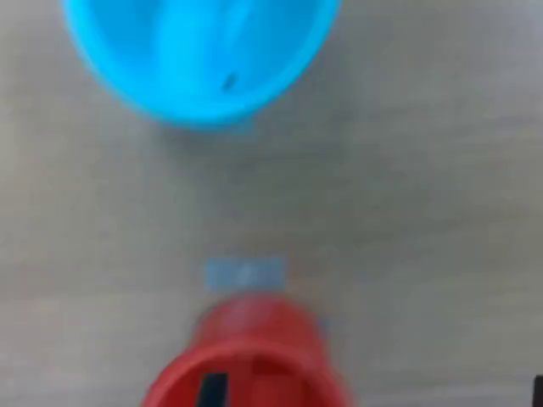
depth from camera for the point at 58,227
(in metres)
Roughly 0.282 metres

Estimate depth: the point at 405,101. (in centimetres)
Roughly 26.5 centimetres

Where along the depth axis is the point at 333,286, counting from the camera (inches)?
Roughly 11.3 inches

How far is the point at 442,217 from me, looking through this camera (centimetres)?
Roughly 27.8 centimetres

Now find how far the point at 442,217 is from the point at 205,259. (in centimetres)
Roughly 13.0 centimetres

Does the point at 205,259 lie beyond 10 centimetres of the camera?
Yes

